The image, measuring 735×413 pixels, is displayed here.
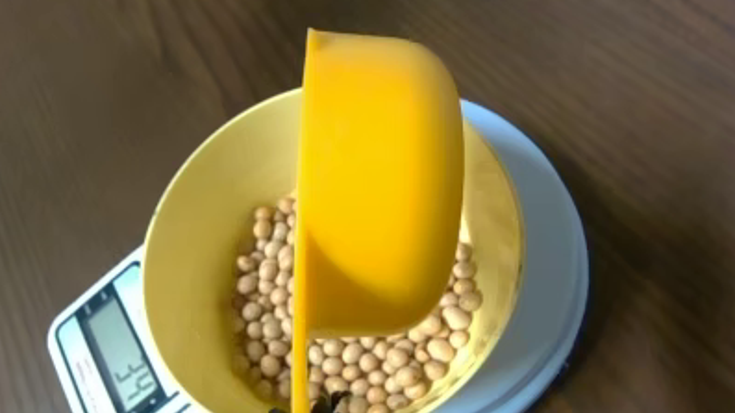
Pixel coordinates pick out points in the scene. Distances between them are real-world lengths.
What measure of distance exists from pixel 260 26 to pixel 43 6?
18.1 centimetres

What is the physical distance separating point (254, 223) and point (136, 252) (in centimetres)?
7.6

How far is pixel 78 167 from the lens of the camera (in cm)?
33.1

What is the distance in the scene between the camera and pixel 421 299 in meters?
0.11

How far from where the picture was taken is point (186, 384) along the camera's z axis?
0.17m

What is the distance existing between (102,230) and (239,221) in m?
0.12

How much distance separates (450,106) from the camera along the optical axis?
0.12 metres

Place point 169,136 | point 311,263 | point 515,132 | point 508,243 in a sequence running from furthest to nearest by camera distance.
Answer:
point 169,136
point 515,132
point 508,243
point 311,263

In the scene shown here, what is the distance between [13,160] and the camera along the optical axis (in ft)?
1.13

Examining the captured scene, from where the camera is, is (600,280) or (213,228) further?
(600,280)

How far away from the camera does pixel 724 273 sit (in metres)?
0.24

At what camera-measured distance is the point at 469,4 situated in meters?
0.33

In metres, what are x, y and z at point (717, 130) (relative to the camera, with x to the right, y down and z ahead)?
(0.141, -0.030, 0.268)

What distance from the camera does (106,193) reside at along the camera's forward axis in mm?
317

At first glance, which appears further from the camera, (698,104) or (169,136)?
(169,136)

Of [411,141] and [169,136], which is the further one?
[169,136]

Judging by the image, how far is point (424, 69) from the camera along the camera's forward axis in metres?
0.12

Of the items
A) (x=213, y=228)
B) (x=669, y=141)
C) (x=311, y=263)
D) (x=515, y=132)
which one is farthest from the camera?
(x=669, y=141)

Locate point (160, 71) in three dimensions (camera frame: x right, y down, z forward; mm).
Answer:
(-125, -81, 355)

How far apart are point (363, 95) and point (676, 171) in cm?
19.8

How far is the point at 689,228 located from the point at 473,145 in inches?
4.40

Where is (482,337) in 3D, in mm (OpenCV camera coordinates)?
(35, 41, 191)

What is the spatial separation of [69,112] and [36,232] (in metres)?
0.08
